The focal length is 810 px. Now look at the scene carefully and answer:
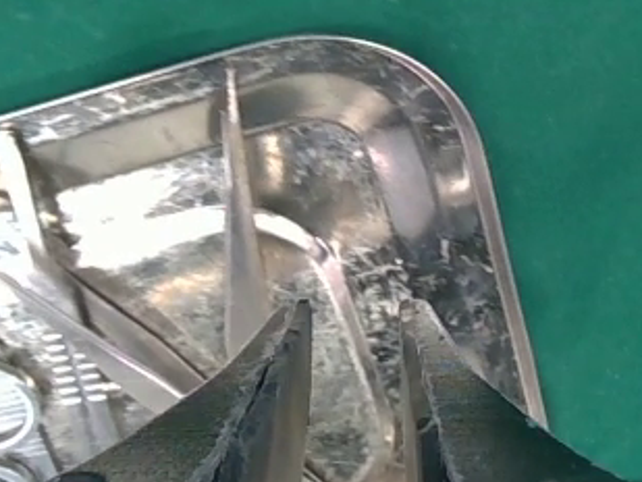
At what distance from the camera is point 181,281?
18.1 centimetres

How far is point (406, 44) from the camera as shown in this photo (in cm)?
15.6

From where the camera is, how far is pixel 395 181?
0.170 meters

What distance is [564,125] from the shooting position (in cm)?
16.5

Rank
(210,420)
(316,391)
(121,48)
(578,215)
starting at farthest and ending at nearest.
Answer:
(316,391) → (578,215) → (121,48) → (210,420)

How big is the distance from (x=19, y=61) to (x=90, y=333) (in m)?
0.063

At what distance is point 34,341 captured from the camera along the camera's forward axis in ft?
0.616

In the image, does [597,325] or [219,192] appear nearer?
[219,192]

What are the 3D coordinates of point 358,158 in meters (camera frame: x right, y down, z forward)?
(0.008, -0.017, 0.168)

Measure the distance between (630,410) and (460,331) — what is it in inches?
2.19

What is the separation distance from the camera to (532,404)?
199 millimetres

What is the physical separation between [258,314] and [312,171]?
38mm

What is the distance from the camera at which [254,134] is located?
0.164 meters

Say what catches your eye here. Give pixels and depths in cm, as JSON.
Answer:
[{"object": "slim instrument", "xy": [350, 300], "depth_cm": 18.5}, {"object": "tray", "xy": [483, 237], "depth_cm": 17.7}]

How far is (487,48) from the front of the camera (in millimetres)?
156

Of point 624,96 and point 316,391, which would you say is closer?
point 624,96

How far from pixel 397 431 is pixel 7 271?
9.9 cm

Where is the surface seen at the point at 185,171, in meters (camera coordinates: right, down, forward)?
(-0.027, -0.014, 0.168)
